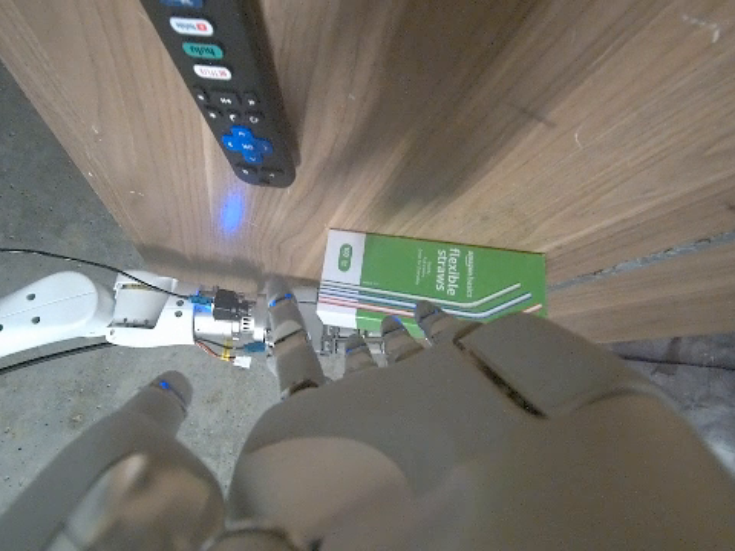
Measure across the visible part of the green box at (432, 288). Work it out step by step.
Actual size ≈ 19.1 cm
Opposite edges: (322, 276), (544, 302)
Apparent size = √((544 - 322)² + (302 - 276)²) = 224 px
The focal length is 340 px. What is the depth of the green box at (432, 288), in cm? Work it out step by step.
Depth = focal length × actual size / apparent size = 340 × 19.1 / 224 = 29.0 cm
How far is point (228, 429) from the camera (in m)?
0.784
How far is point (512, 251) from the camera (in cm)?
30.4
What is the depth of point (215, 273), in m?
0.521
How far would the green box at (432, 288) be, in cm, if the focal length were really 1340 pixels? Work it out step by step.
Depth = focal length × actual size / apparent size = 1340 × 19.1 / 224 = 114.3 cm
